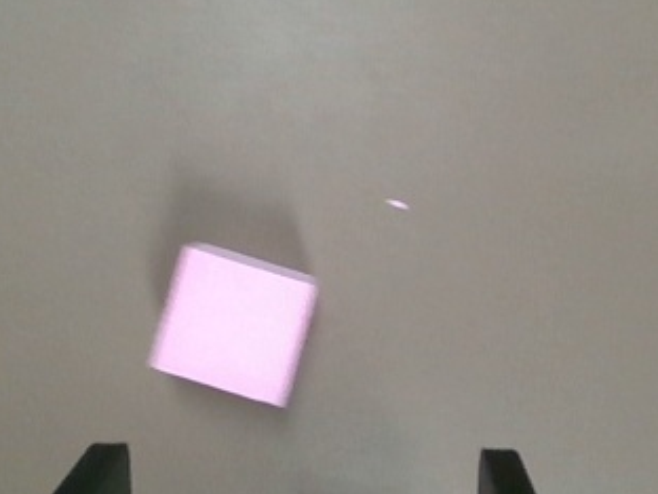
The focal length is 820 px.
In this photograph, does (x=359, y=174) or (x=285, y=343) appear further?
(x=359, y=174)

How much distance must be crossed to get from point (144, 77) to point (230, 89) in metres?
0.047

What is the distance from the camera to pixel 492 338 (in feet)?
1.497

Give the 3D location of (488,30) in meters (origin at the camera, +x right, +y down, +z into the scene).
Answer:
(0.089, -0.121, 0.446)

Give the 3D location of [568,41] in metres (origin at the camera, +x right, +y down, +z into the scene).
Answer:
(0.134, -0.116, 0.449)

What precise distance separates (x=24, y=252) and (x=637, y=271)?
0.338 metres

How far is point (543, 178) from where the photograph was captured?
45.2 centimetres

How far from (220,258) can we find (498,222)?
160 mm

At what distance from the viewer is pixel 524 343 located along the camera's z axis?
457mm

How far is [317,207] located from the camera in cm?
44.8

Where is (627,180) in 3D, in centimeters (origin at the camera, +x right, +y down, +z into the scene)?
(16.9, -3.8, 45.5)

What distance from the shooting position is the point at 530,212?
17.84 inches

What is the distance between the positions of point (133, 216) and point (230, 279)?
0.087 meters

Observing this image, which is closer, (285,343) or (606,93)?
(285,343)

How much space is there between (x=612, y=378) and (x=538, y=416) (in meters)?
0.047

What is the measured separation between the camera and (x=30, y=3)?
17.11 inches

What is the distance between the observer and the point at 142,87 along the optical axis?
1.443 ft

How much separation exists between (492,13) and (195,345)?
0.788 feet

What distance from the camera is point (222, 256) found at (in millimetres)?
390

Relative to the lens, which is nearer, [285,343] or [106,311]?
[285,343]

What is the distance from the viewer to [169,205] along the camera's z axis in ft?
1.457
